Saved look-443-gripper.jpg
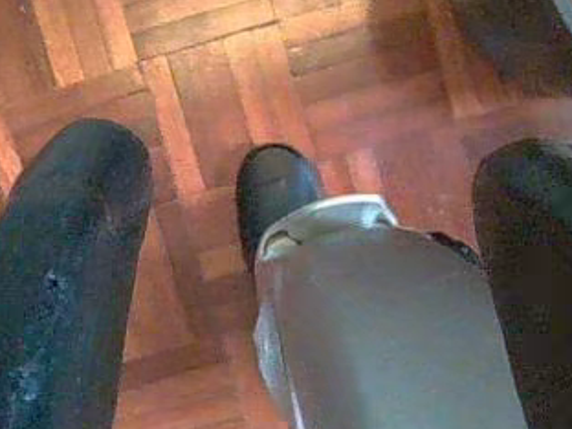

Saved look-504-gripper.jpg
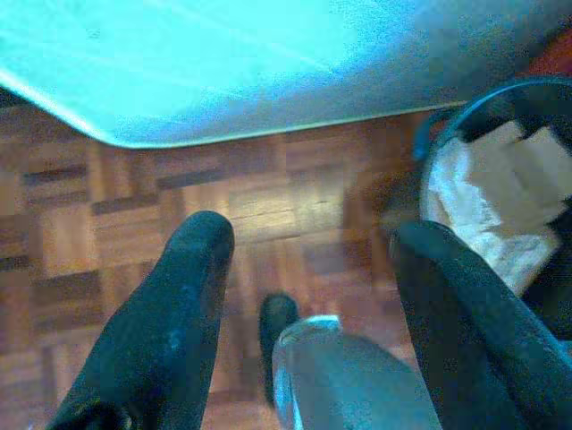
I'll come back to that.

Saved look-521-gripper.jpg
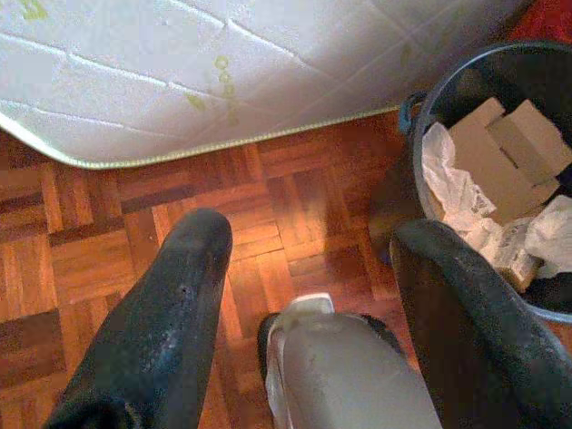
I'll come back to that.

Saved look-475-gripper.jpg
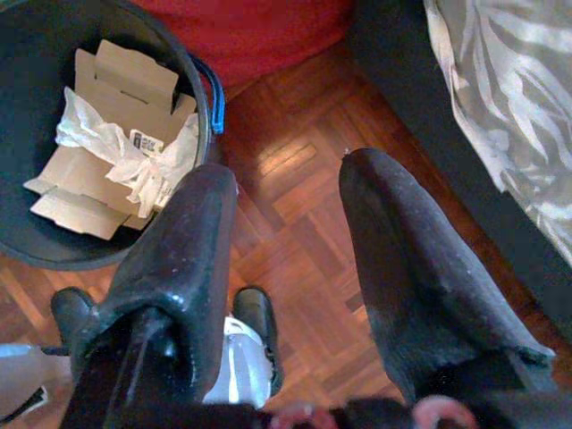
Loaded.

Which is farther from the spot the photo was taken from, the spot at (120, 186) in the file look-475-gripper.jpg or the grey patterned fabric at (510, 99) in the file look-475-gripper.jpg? The spot at (120, 186) in the file look-475-gripper.jpg.
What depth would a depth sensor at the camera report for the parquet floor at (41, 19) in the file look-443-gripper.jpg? 0.604 meters.
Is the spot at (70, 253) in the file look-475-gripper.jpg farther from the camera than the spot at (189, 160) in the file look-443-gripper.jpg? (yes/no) No.
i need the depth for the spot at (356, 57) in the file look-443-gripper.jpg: 0.619 meters.
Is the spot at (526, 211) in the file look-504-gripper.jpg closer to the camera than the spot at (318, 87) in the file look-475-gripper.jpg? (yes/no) Yes.
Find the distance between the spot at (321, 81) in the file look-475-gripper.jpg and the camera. 0.643 meters.
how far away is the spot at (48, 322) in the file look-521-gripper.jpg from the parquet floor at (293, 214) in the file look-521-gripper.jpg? 0.411 meters.
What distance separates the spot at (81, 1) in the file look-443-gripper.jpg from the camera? 0.603 meters.
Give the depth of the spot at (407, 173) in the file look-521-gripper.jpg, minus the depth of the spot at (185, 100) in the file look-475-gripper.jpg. -0.117 meters.
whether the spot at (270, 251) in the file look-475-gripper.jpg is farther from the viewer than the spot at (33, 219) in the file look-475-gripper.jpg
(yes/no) Yes.
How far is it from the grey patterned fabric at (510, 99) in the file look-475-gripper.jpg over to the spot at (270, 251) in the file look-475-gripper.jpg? 0.434 meters.
